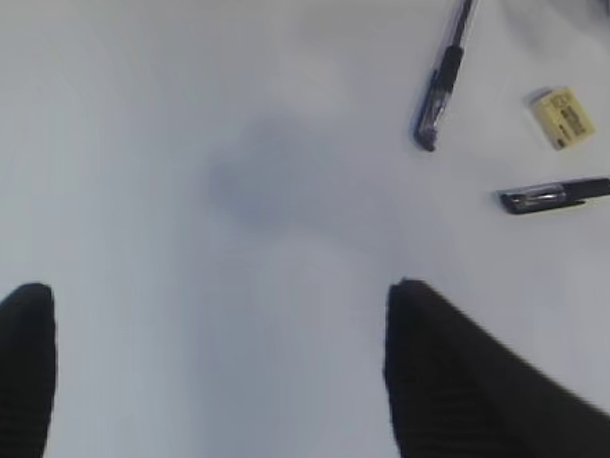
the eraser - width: 2.4 cm
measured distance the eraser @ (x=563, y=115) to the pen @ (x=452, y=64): 7.1 cm
